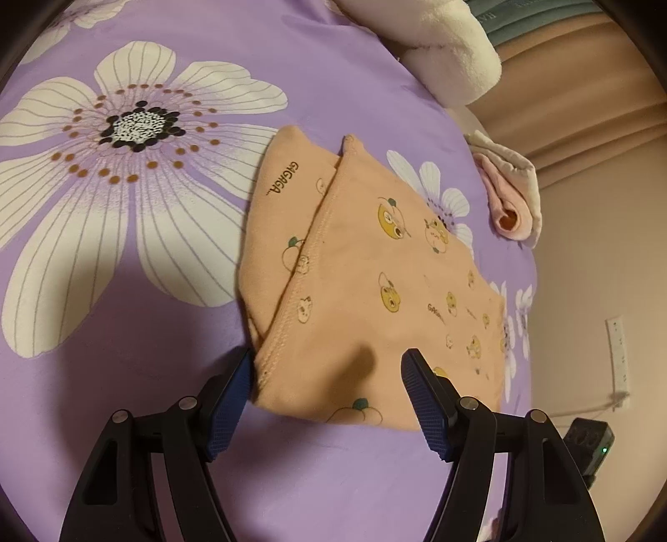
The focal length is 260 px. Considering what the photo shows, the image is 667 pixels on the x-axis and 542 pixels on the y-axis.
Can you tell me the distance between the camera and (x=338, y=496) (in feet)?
0.37

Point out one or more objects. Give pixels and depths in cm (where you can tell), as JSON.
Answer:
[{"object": "garment", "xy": [367, 292], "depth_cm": 15.3}, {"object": "wall socket", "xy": [616, 350]}]

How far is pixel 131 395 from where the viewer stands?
71 millimetres

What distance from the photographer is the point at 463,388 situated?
0.677ft

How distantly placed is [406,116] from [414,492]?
0.46 meters

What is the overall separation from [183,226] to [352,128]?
21.5 cm

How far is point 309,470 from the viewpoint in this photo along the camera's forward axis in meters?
0.11

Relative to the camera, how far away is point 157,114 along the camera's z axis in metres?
0.10

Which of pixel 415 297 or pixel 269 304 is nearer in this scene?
pixel 269 304

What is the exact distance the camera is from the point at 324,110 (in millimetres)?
216

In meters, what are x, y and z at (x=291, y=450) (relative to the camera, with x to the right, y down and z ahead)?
(-0.020, 0.081, 0.108)

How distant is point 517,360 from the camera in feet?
1.58

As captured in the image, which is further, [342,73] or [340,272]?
[342,73]

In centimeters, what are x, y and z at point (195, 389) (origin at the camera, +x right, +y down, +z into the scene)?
(-5.7, 4.3, 9.0)

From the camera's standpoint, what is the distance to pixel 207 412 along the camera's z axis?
6.8cm

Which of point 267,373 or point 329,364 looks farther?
point 329,364

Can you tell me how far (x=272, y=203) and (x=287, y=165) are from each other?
0.03 metres

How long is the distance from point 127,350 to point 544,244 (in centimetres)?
159.3
